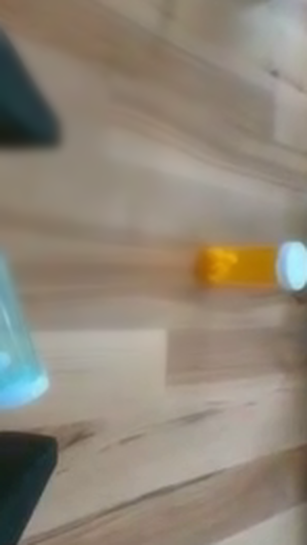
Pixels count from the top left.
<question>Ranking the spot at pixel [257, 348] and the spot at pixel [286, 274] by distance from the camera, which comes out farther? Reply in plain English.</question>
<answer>The spot at pixel [257, 348] is further away.</answer>
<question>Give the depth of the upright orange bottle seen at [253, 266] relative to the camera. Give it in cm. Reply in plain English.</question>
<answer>I'd estimate 38.8 centimetres.</answer>
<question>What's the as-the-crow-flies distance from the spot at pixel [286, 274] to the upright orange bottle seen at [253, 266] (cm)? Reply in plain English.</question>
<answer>Straight line: 2.2 centimetres.</answer>
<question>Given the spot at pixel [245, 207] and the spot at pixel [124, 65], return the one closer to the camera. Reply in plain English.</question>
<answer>The spot at pixel [124, 65] is nearer.</answer>
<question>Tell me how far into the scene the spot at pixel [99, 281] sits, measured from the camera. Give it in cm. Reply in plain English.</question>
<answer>It's about 34.3 centimetres away.</answer>
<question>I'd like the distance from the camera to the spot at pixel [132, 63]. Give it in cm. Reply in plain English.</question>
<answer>I'd estimate 35.9 centimetres.</answer>
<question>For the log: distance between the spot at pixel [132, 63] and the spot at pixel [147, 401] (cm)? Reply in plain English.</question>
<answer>That's roughly 18.3 centimetres.</answer>
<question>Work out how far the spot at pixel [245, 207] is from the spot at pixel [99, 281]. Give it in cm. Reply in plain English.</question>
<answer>It comes to 14.8 centimetres.</answer>
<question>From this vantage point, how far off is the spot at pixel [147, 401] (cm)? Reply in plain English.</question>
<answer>Roughly 37.3 centimetres.</answer>
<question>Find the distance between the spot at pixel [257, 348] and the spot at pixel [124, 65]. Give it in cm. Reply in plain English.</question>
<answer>Around 21.3 centimetres, point to point.</answer>
